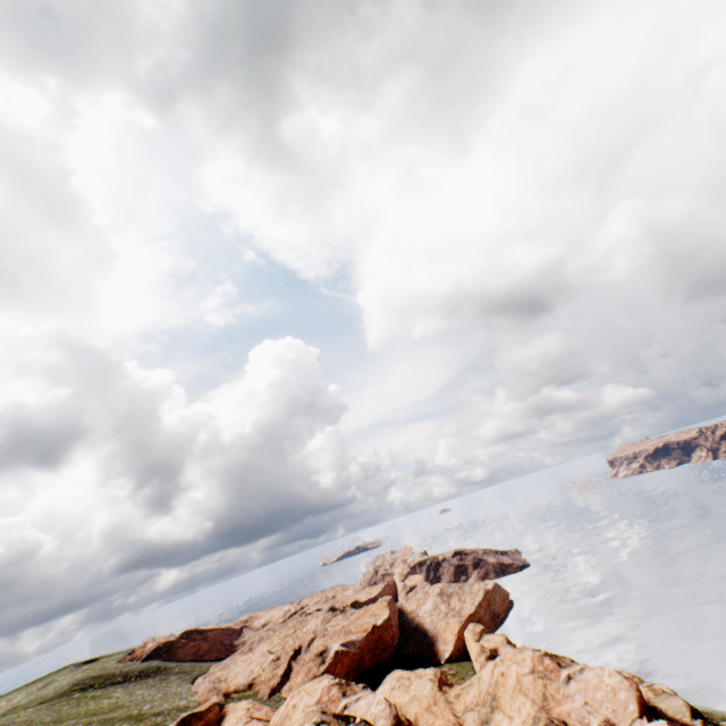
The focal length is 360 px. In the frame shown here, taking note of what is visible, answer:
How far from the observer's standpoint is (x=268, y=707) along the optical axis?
4925 cm

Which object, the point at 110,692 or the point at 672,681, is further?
the point at 110,692

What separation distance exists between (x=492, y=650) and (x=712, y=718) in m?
29.6

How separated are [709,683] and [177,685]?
265 feet

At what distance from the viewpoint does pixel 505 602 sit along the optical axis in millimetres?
79250

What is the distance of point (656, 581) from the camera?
73812 millimetres

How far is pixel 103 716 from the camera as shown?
5309 centimetres

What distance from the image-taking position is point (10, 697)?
239 ft

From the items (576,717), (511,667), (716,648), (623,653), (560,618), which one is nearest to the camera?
(576,717)

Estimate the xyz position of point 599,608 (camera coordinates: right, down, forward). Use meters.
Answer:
(45.94, 47.70, 70.50)

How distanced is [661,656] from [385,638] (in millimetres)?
43612

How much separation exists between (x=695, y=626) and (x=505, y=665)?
35.4 metres

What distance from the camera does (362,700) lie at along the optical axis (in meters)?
41.3

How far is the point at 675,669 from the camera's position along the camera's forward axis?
158ft

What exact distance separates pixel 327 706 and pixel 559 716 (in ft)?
82.2

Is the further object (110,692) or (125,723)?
(110,692)

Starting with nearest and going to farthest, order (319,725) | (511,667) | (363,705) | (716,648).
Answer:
(319,725) → (363,705) → (511,667) → (716,648)

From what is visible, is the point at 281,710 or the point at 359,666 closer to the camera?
the point at 281,710

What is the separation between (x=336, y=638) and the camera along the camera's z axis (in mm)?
64812

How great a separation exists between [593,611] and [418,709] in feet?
154

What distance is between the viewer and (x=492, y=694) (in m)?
42.3

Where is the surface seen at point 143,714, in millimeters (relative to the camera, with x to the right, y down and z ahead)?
(-32011, 51200, 52938)

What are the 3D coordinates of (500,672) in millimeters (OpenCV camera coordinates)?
(16801, 37682, 44250)
